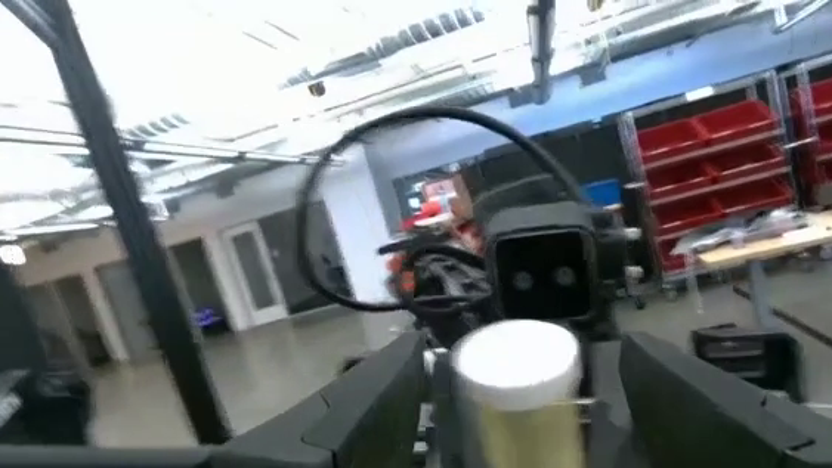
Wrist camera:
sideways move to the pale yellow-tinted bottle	Right 0.3 cm
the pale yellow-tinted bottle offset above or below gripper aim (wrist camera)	Down 3.2 cm
